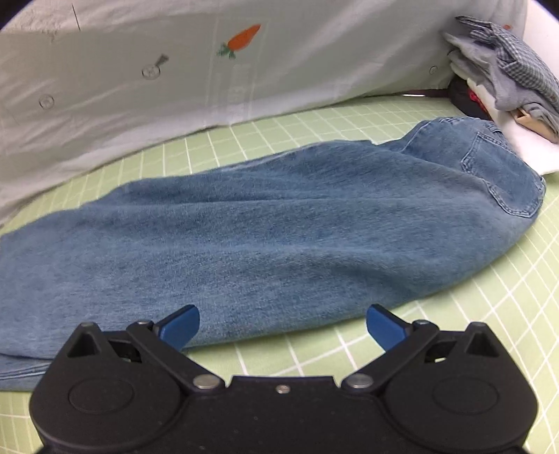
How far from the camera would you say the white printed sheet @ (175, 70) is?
approx. 0.296 m
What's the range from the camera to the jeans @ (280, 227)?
approx. 0.225 m
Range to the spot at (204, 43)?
approx. 0.275 m
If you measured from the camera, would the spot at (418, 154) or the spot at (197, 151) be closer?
the spot at (418, 154)
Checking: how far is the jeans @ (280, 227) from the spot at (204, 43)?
approx. 0.292 m
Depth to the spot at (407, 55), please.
approx. 0.369 m
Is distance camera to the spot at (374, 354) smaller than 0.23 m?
yes
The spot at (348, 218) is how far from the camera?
approx. 0.221 m
